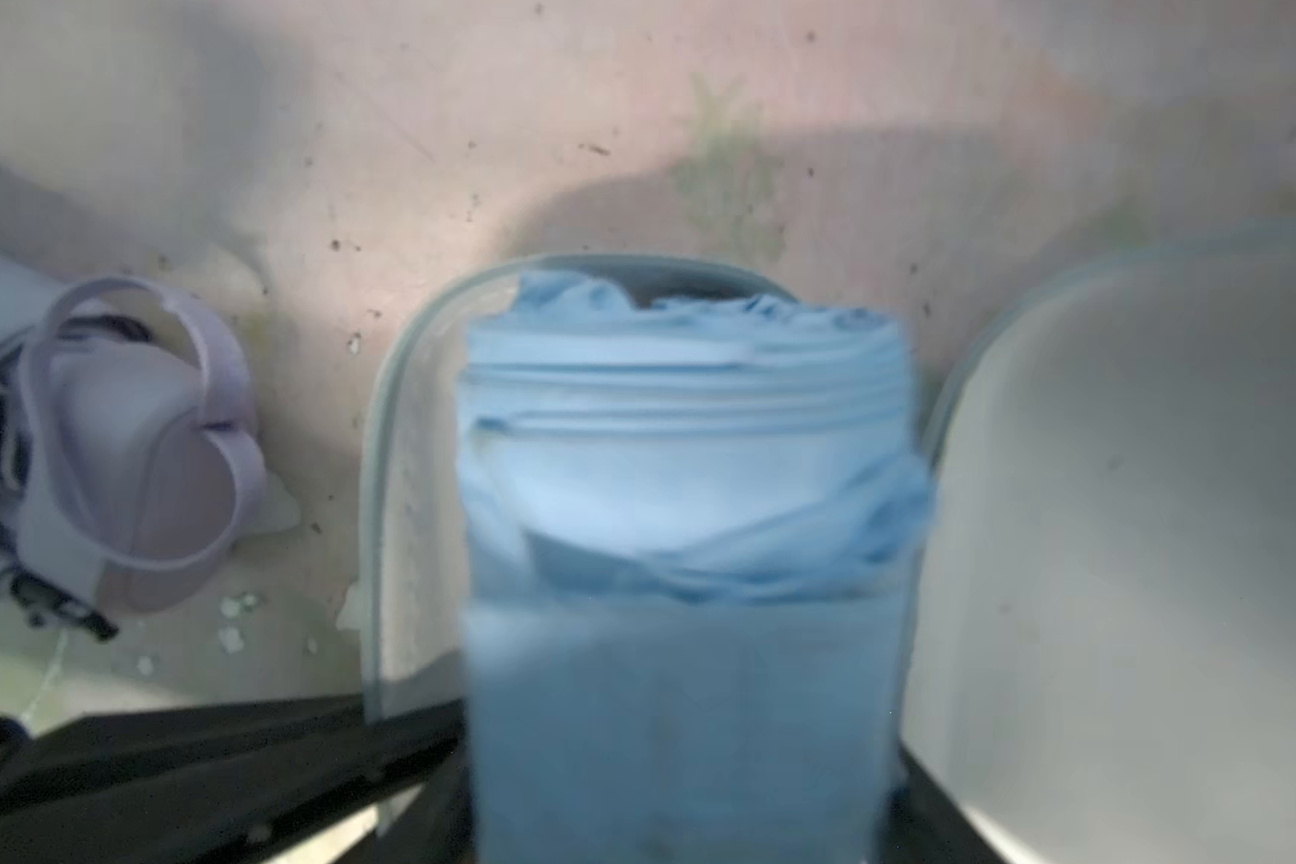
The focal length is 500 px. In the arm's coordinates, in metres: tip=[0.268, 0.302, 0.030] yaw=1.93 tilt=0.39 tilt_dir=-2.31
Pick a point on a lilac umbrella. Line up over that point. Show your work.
Lilac umbrella: at (138, 472)
Going straight down, the gripper lands at: (682, 675)
Gap right in the picture ≈ -0.106 m
Gap up in the picture ≈ 0.043 m
Picture right, in the arm's axes = (cos(yaw), sin(yaw)) = (cos(1.93), sin(1.93)) = (-0.352, 0.936)
Picture up, in the arm's axes = (-sin(yaw), cos(yaw)) = (-0.936, -0.352)
Move = gap right × picture right + gap up × picture up = -0.106 × (-0.352, 0.936) + 0.043 × (-0.936, -0.352) = (-0.003, -0.114) m
Target = tip + move = (0.268, 0.302) + (-0.003, -0.114) = (0.265, 0.188) m
Length of the move = √((-0.003)² + (-0.114)²) = 0.114 m
Lined up before moving (within 0.02 m)? 0.114 ≥ 0.02, so no
